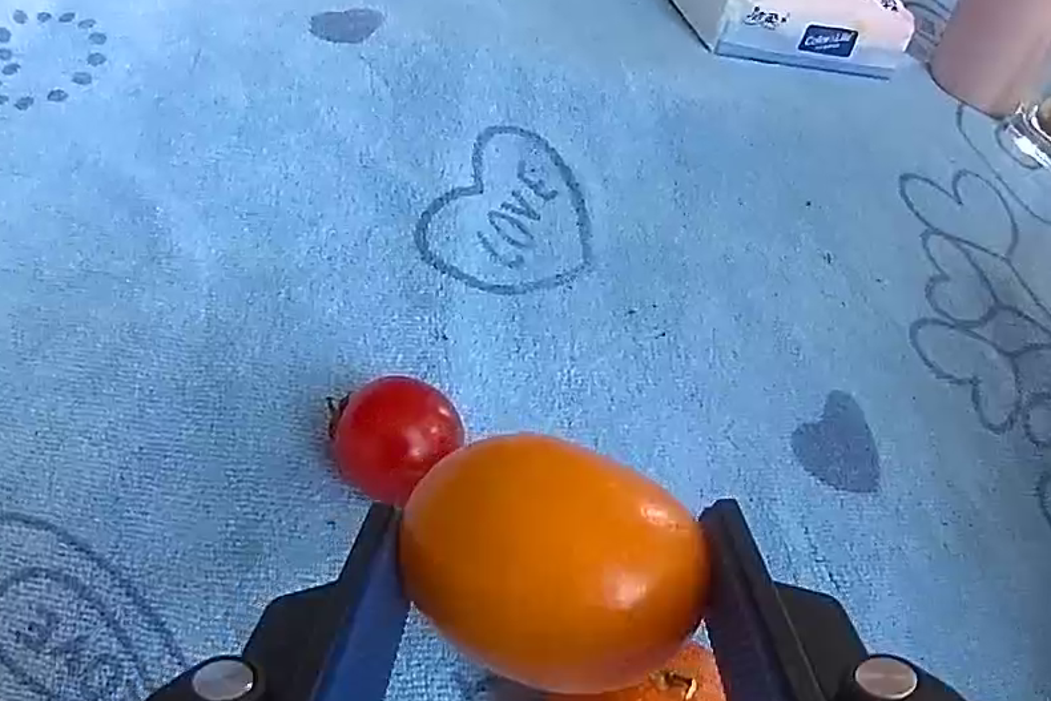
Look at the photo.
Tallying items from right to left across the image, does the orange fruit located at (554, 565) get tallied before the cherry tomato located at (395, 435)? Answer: Yes.
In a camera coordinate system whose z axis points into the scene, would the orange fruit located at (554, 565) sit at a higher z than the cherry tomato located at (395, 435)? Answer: No.
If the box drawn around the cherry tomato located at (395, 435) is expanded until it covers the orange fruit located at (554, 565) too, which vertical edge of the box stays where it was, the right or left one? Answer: Left.
